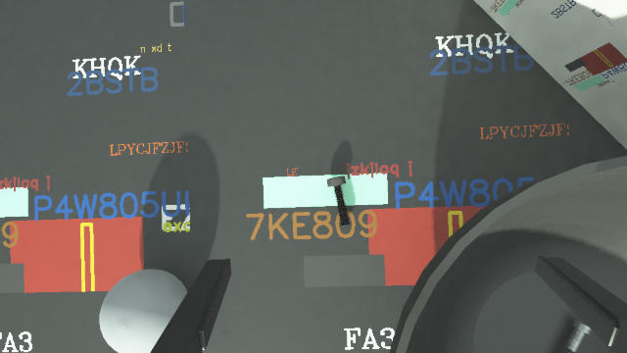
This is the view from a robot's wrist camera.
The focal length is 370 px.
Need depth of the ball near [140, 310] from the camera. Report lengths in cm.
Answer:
Approximately 15.9 cm.
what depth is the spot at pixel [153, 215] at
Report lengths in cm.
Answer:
Approximately 19.8 cm.
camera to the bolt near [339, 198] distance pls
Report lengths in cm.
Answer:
Approximately 18.5 cm.
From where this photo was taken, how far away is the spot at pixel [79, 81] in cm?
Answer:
Approximately 20.3 cm.
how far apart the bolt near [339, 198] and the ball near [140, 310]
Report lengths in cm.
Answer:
Approximately 10.3 cm.
